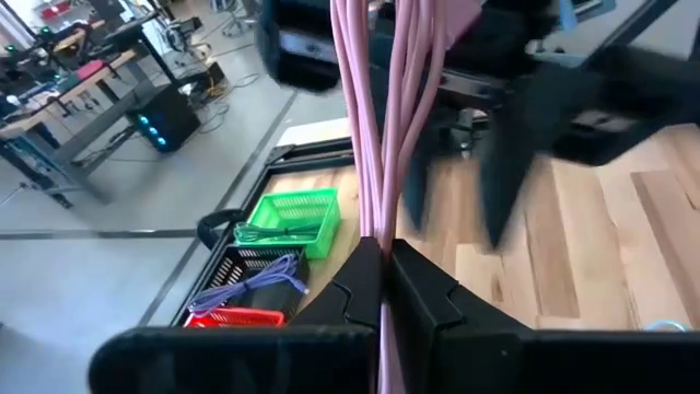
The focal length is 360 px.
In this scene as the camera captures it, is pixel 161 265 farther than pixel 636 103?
Yes

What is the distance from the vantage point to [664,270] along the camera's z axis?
390 mm

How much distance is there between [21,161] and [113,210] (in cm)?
93.3

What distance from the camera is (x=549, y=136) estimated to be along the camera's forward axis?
0.140m

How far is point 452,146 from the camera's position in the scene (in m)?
0.665

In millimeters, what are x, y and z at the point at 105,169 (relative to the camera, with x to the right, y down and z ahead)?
(-2736, -339, 3890)

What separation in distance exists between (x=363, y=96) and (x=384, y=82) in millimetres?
43

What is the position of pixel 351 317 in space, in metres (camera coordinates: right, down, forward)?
(0.000, 0.020, 0.061)

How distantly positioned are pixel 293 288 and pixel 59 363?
232.6cm

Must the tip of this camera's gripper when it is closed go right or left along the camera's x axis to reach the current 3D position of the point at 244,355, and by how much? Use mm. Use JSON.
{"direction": "left", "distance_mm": 21}

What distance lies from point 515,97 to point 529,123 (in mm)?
18

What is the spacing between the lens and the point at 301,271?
533 millimetres

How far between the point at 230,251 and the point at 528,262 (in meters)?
0.467

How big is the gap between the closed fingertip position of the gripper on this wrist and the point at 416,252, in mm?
18

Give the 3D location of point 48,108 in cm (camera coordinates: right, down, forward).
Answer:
(-250.4, -74.8, 288.9)

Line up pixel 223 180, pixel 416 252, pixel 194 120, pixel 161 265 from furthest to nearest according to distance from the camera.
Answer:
pixel 194 120, pixel 223 180, pixel 161 265, pixel 416 252

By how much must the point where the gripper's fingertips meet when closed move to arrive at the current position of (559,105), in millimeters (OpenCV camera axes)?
(73, -57, 31)

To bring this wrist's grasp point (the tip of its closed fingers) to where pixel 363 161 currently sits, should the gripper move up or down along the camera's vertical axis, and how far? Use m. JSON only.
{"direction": "up", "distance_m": 0.030}

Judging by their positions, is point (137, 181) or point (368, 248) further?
point (137, 181)

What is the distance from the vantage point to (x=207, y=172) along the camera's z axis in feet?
10.303

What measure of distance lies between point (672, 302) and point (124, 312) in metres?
2.551

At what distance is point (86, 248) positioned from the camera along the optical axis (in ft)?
9.429

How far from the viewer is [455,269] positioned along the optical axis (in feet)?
1.572

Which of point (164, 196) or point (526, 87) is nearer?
point (526, 87)

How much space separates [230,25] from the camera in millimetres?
5021

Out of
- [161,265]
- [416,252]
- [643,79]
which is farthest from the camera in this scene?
[161,265]

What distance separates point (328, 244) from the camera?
576 millimetres
